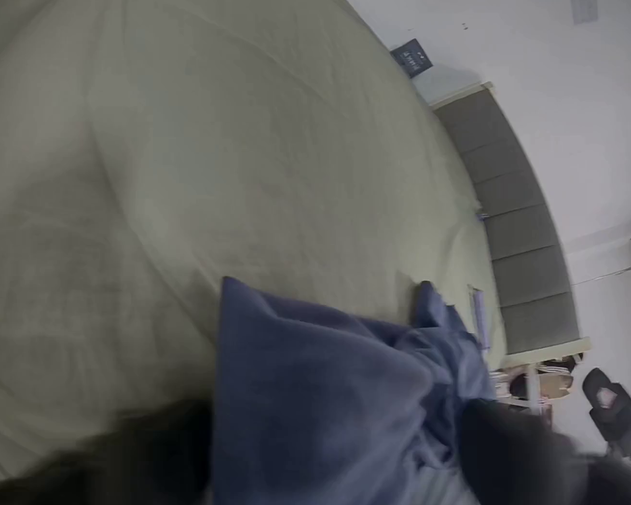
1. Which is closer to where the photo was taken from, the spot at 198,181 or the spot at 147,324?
The spot at 147,324
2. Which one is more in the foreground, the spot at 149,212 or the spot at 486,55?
The spot at 149,212
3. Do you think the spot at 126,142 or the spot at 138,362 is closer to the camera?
The spot at 138,362
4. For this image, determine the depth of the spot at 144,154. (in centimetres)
12.4 cm
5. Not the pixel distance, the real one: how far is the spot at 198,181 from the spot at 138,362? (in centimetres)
10.0 cm
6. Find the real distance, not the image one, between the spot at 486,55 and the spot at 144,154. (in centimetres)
148.0 cm
